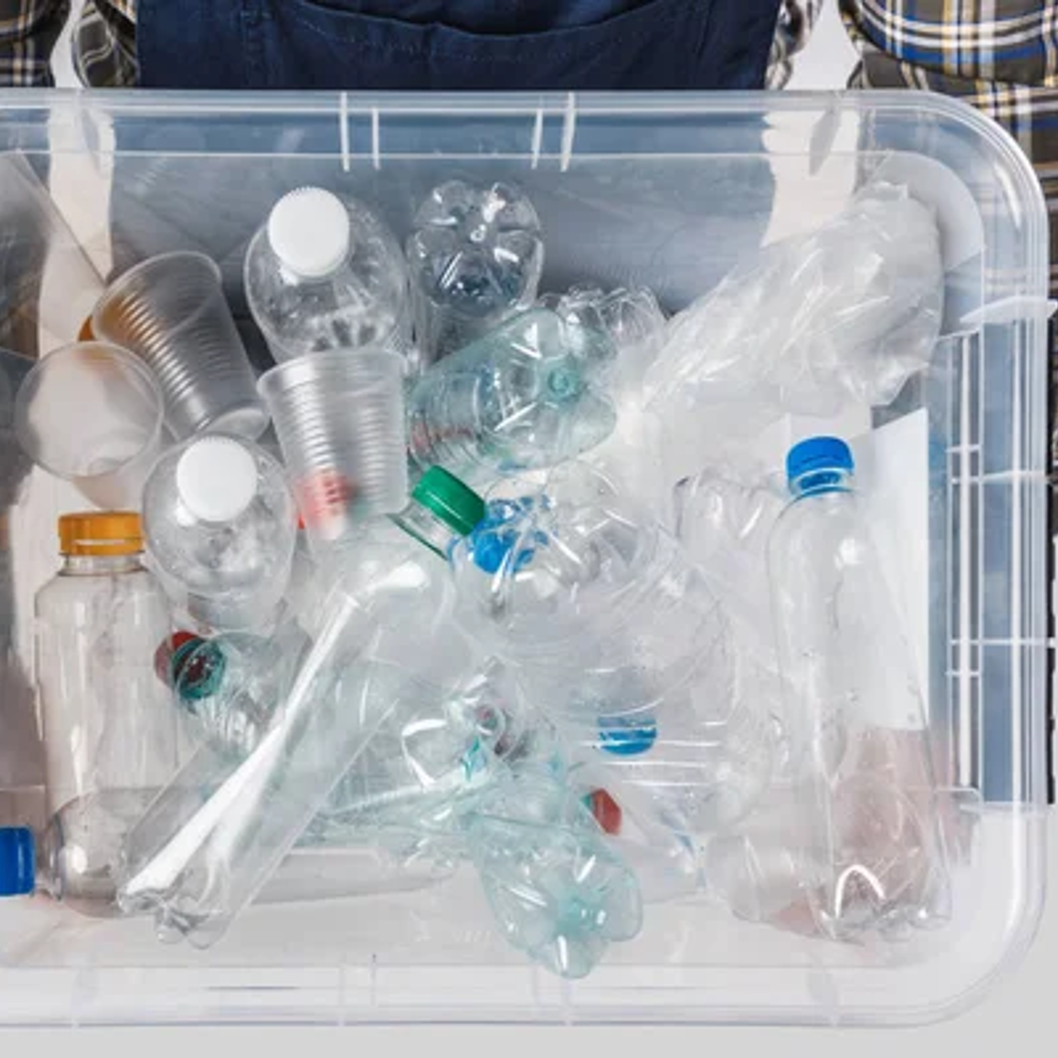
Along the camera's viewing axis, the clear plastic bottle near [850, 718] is 762 millimeters out.
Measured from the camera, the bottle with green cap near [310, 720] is 753 millimeters away.
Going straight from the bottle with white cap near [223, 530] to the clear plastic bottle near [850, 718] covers 290 millimeters.
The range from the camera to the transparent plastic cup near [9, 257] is 790 millimeters.
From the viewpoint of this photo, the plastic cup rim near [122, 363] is 792 millimeters away.
